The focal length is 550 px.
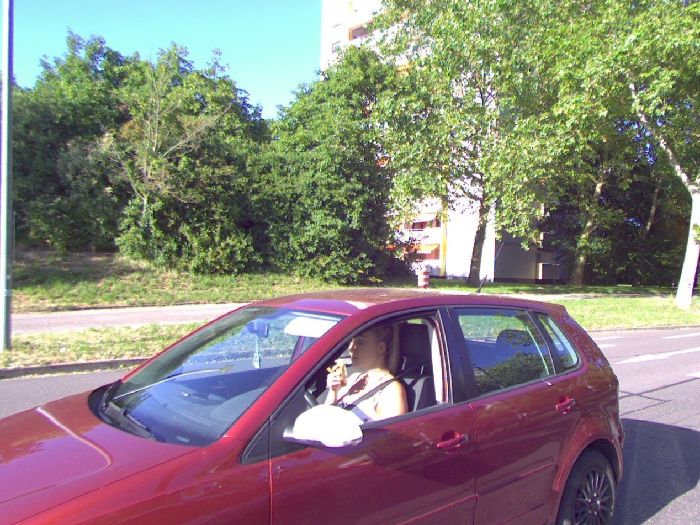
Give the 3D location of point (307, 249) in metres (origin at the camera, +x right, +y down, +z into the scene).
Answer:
(-1.72, -0.52, 22.37)

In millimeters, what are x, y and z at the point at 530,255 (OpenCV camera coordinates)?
(16052, -630, 48080)

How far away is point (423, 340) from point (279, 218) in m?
19.1

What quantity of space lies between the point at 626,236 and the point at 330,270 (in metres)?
31.2

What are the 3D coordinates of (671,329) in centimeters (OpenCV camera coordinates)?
(1000, 200, 1650)

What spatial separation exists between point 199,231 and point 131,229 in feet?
8.10

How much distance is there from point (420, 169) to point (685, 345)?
42.2 feet

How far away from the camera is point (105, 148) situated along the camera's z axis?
20.7 meters

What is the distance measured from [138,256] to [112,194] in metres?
2.51

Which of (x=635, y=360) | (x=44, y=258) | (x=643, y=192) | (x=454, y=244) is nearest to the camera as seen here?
(x=635, y=360)

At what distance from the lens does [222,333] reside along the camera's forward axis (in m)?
3.12

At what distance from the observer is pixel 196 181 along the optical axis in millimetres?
20952

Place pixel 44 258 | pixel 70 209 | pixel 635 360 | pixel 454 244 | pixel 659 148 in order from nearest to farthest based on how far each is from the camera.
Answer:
pixel 635 360
pixel 44 258
pixel 70 209
pixel 659 148
pixel 454 244

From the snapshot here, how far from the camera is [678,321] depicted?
18085 millimetres

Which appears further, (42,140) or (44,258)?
(42,140)

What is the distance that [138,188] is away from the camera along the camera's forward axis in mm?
19841

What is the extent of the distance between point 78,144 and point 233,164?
19.6ft

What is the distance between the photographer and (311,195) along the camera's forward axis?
74.3 ft

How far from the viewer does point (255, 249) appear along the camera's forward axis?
22377mm

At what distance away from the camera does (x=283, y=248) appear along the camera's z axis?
72.5 ft

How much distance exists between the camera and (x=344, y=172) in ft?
77.0

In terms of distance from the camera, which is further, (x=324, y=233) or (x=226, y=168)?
(x=324, y=233)

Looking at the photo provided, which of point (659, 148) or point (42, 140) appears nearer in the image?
point (42, 140)
